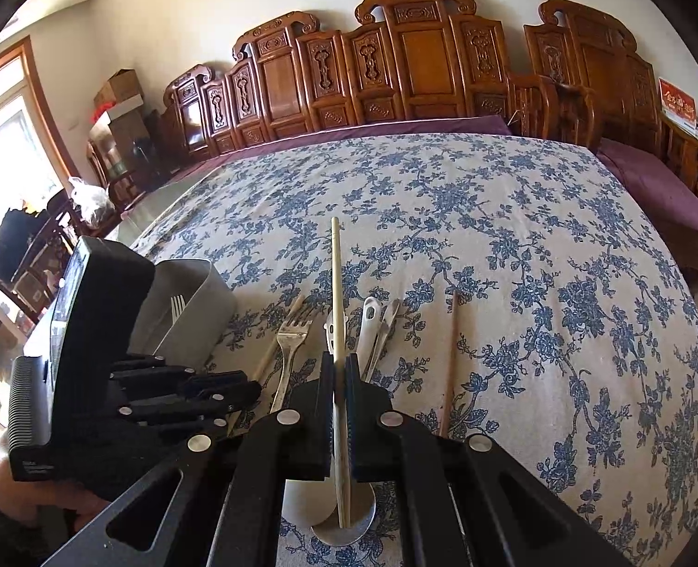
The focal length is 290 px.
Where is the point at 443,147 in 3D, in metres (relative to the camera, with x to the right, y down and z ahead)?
(0.176, -0.252, 0.465)

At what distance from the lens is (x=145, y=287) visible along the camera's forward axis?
0.279 ft

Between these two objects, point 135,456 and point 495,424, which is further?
point 495,424

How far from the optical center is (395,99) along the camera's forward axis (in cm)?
102.3

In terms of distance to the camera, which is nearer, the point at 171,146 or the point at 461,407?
the point at 461,407

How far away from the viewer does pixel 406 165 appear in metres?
0.433

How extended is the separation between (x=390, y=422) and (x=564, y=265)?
9.88 inches

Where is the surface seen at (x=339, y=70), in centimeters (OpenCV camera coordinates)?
(-3.5, -96.1, 102.3)

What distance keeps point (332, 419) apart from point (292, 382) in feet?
0.434

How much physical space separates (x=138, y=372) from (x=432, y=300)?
0.229 meters

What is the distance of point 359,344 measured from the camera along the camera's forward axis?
21.4 cm

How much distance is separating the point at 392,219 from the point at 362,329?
0.154 m

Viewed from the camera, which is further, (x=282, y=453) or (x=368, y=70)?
(x=368, y=70)

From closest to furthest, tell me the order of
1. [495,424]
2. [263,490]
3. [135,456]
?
[263,490] → [135,456] → [495,424]

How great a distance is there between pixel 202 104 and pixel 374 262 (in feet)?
5.791

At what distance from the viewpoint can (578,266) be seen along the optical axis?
0.213 metres

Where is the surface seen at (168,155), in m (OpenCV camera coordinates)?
(-1.303, -0.947, 1.613)

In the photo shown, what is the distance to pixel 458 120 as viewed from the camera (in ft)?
3.040

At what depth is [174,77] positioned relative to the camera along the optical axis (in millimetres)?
1249

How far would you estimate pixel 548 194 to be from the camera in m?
0.304

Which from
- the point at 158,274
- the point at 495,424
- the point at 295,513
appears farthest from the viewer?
the point at 158,274

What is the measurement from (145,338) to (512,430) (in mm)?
371

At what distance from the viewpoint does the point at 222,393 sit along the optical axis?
0.163 metres
